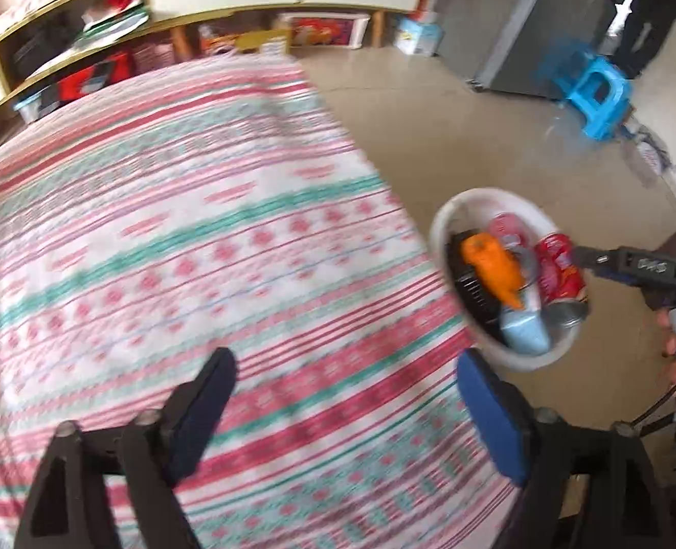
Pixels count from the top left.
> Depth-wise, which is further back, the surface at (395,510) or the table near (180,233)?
The table near (180,233).
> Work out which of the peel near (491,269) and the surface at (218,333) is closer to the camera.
The surface at (218,333).
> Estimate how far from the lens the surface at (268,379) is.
Roughly 16.9 centimetres.
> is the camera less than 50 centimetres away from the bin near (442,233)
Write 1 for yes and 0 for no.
1
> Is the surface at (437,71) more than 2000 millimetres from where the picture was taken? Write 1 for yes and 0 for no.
0
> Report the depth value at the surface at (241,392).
Roughly 16.3 centimetres.
